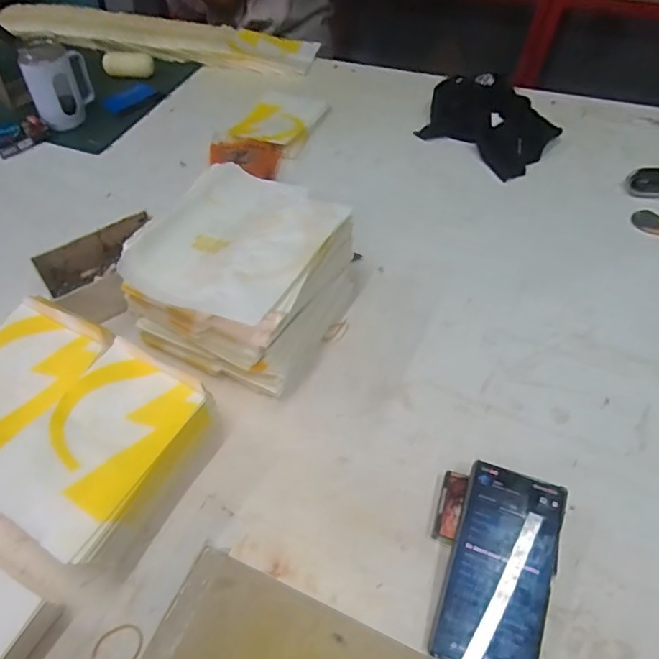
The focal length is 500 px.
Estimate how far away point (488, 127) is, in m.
0.747
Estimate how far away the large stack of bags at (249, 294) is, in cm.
56.3
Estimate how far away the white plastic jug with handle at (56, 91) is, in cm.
86.4
